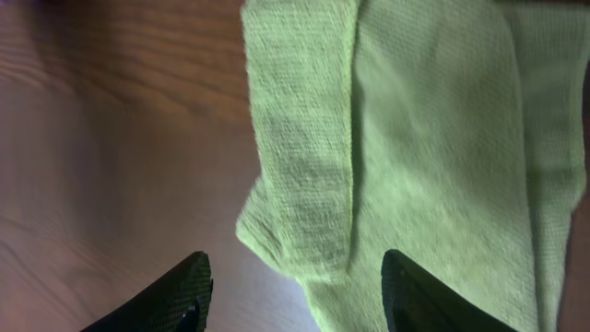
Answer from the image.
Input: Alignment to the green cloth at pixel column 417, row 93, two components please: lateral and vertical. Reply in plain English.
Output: Approximately 6.4 cm to the right and 4.1 cm up.
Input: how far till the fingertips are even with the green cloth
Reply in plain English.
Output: 8.3 cm more.
